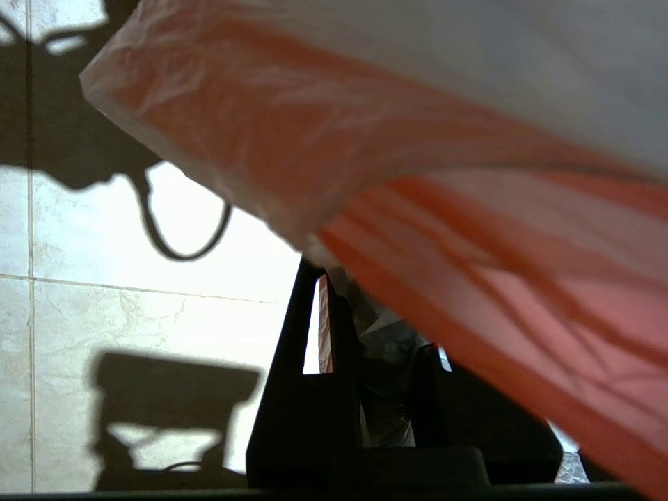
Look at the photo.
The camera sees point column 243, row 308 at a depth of 0.419 metres.
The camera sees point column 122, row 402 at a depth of 0.440 metres.
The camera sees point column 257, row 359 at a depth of 0.450 metres.
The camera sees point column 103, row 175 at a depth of 0.338 metres.
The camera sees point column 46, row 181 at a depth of 0.332 metres.
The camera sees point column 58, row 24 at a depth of 0.291 metres.
